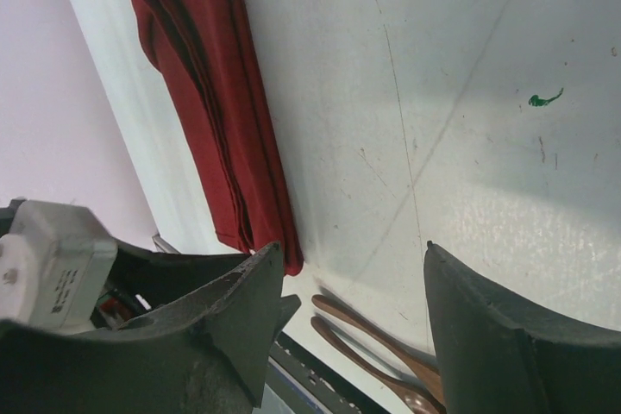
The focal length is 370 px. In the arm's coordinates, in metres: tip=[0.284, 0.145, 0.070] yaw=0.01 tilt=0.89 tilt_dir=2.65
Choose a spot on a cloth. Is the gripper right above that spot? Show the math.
Cloth: pixel (194, 34)
Spot straight below the gripper: (442, 200)
Offset right in the image ≈ -0.230 m
Offset up in the image ≈ 0.064 m
Image right, in the arm's axes = (cos(yaw), sin(yaw)) = (cos(0.01), sin(0.01)) = (1.000, 0.010)
Image up, in the arm's axes = (-sin(yaw), cos(yaw)) = (-0.010, 1.000)
Move = offset right * image right + offset up * image up = -0.230 * (1.000, 0.010) + 0.064 * (-0.010, 1.000) = (-0.231, 0.062) m
New position = tip + move = (0.284, 0.145) + (-0.231, 0.062) = (0.053, 0.207) m
Length of the move = sqrt((-0.231)^2 + 0.062^2) = 0.239 m
Lined up (within 0.02 m)? 0.239 >= 0.02, so no
